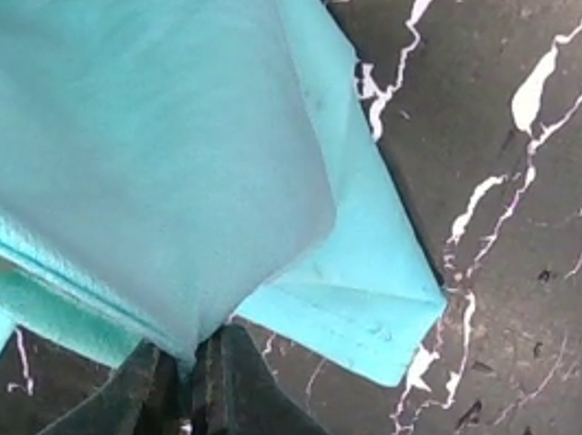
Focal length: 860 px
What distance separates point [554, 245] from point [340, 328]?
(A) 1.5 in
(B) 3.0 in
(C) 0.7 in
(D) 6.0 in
B
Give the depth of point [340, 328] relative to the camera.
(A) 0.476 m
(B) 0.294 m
B
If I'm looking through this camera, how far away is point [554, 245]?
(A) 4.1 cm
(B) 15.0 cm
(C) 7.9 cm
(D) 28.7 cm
D
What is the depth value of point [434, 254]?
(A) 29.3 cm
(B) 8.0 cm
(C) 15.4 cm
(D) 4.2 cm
A
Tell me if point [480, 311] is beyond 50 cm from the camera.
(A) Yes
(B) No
B
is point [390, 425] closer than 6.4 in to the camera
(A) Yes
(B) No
B
